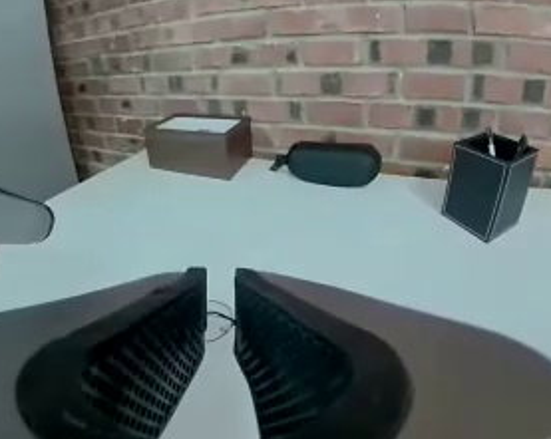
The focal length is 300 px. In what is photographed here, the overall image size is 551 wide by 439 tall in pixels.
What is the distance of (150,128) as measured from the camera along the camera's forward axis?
0.556m

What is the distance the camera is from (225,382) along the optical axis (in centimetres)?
27.0

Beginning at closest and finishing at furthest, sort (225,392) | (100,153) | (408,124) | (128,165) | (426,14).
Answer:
(225,392)
(426,14)
(408,124)
(128,165)
(100,153)

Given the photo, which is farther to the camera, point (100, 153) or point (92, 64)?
point (100, 153)

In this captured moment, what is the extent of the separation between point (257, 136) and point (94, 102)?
520 millimetres

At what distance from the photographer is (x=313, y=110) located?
1.847ft

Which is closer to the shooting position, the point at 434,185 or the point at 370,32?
the point at 370,32

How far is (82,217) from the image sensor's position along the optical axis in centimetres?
45.7

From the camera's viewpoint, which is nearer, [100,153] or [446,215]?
[446,215]

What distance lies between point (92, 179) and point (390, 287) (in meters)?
0.579

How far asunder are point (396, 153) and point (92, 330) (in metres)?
0.590

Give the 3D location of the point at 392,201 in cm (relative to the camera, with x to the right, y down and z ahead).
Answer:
(19.2, -2.3, 49.8)

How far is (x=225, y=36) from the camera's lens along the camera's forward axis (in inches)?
20.50

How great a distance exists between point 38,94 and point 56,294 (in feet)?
2.045

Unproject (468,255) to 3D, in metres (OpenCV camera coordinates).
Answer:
(0.249, 0.057, 0.384)

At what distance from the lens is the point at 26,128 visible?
0.600 metres

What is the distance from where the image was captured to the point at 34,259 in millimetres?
363

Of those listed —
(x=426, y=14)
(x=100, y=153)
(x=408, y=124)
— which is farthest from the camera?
(x=100, y=153)

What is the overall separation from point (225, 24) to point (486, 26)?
0.484 metres

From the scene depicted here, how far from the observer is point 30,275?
34.0 centimetres

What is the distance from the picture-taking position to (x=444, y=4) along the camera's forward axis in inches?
15.49

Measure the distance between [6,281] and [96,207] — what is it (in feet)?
0.660

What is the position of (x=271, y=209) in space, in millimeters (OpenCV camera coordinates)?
(-6, -15, 489)
